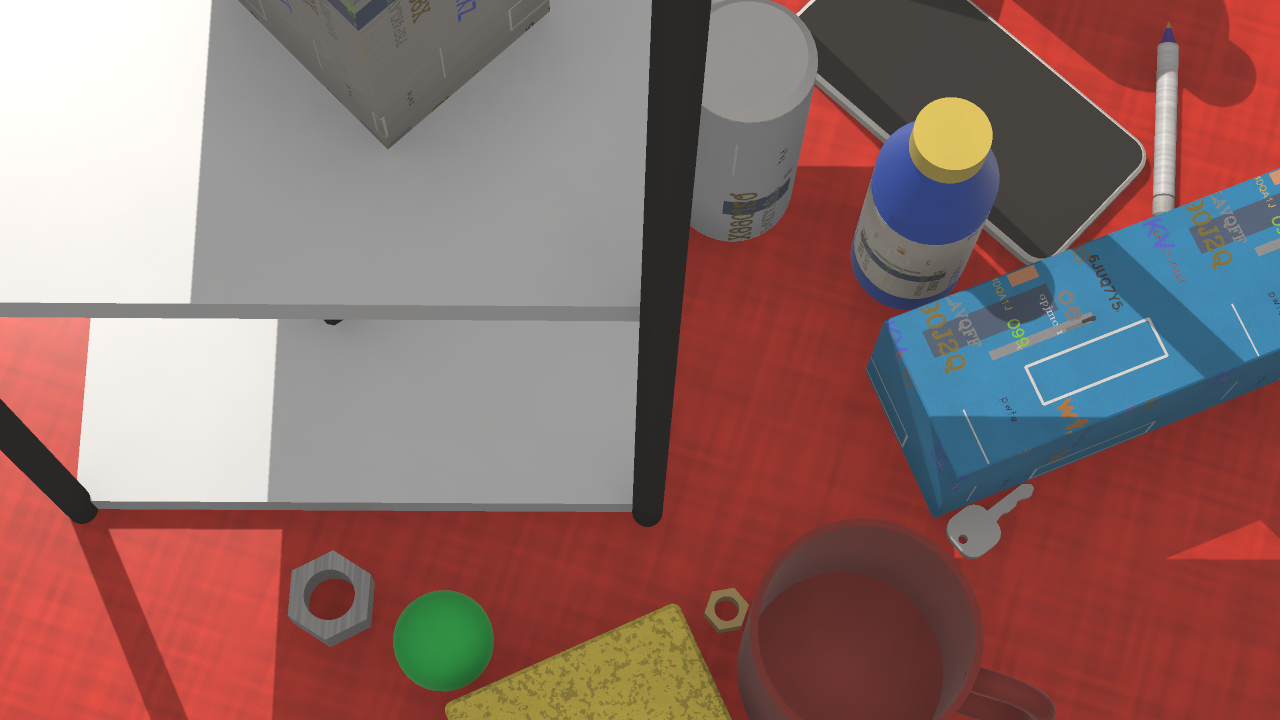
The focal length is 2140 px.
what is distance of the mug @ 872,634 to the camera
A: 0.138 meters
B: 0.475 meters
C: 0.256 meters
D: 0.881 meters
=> D
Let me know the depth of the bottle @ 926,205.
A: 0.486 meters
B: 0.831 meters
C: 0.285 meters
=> B
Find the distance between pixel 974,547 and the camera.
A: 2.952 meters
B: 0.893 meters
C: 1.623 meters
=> B
